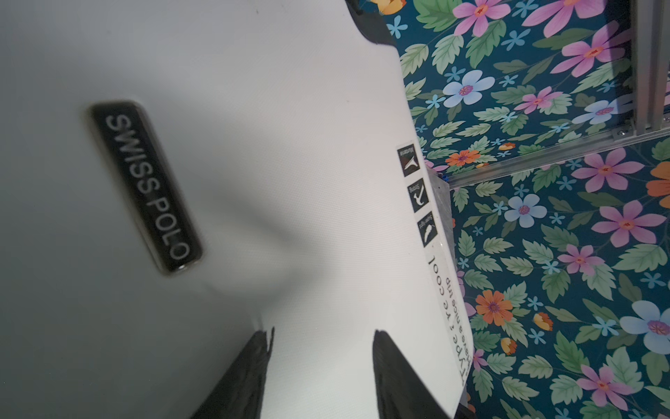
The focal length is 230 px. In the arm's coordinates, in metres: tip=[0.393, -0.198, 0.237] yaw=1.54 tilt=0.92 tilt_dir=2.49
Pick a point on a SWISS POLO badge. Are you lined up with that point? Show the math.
SWISS POLO badge: at (145, 189)
Going straight down, the gripper lands at: (299, 338)
Offset right in the picture ≈ -0.064 m
Offset up in the picture ≈ 0.051 m
Picture right, in the arm's axes = (cos(yaw), sin(yaw)) = (cos(1.54), sin(1.54)) = (0.031, 1.000)
Picture up, in the arm's axes = (-sin(yaw), cos(yaw)) = (-1.000, 0.031)
Move = offset right × picture right + offset up × picture up = -0.064 × (0.031, 1.000) + 0.051 × (-1.000, 0.031) = (-0.053, -0.062) m
Target = tip + move = (0.393, -0.198) + (-0.053, -0.062) = (0.340, -0.260) m
Distance to move = √((-0.053)² + (-0.062)²) = 0.082 m
Lined up (within 0.02 m)? 0.082 ≥ 0.02, so no
